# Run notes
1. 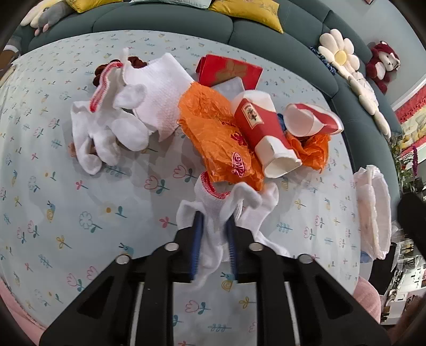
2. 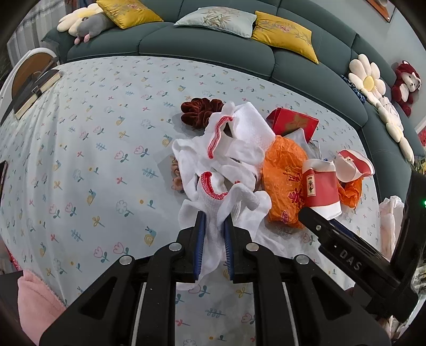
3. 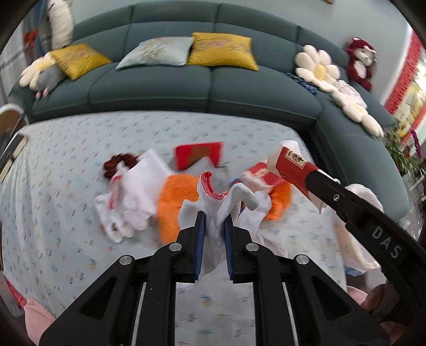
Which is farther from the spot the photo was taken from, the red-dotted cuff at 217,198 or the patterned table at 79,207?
patterned table

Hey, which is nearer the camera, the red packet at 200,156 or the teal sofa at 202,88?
red packet

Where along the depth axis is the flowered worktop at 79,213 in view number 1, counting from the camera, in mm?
114

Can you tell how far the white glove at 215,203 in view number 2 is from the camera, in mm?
116

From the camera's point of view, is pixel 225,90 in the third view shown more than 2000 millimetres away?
no

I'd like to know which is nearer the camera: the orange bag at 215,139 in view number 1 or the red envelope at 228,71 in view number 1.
orange bag

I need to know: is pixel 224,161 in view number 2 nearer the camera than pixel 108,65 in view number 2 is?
yes

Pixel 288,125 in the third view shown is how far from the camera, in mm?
921

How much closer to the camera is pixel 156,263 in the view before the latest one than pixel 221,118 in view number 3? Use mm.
391

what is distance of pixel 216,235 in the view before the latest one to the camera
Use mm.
122

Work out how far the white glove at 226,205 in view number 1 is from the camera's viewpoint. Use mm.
110

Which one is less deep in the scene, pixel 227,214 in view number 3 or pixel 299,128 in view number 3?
pixel 227,214 in view number 3

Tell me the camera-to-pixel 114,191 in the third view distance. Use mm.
219

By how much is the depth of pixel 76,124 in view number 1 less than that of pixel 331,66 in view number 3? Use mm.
852

